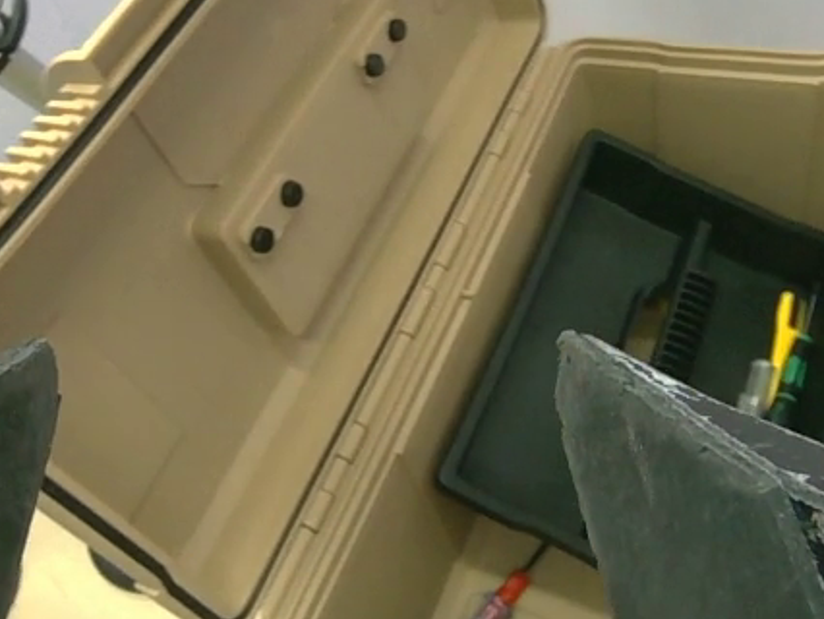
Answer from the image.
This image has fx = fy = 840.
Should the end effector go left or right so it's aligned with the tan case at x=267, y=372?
left

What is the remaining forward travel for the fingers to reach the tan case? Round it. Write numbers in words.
fifteen centimetres

